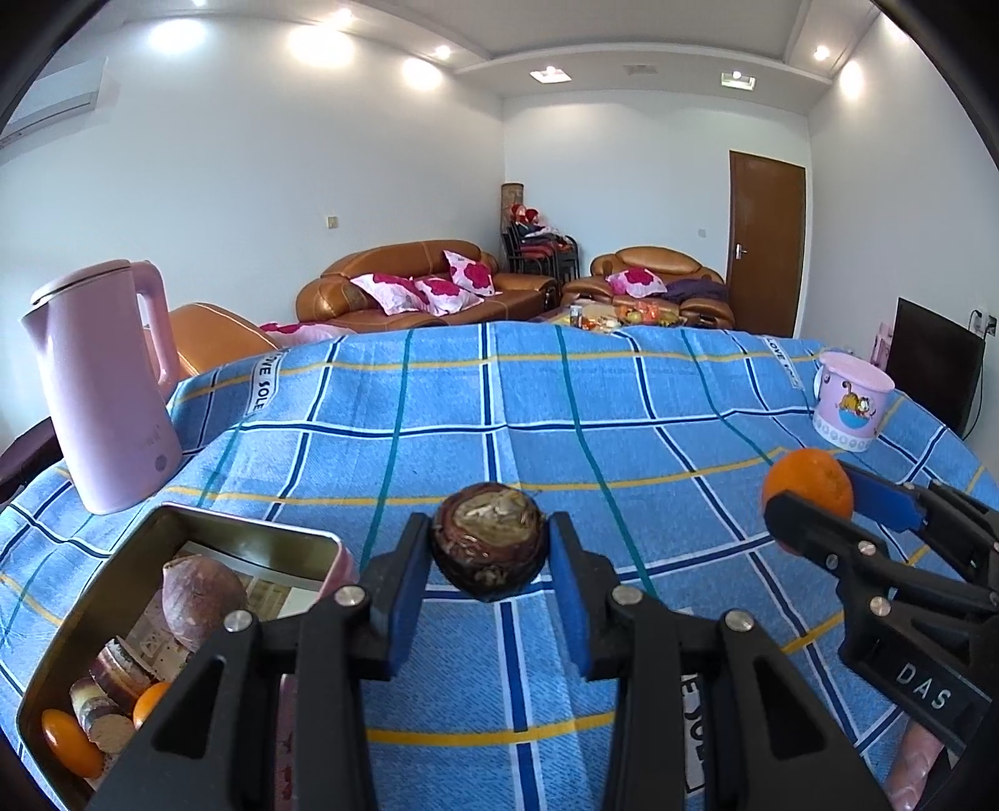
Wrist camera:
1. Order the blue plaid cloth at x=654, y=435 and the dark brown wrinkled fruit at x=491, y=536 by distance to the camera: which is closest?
The dark brown wrinkled fruit
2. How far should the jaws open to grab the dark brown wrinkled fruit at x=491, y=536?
About 3.5 cm
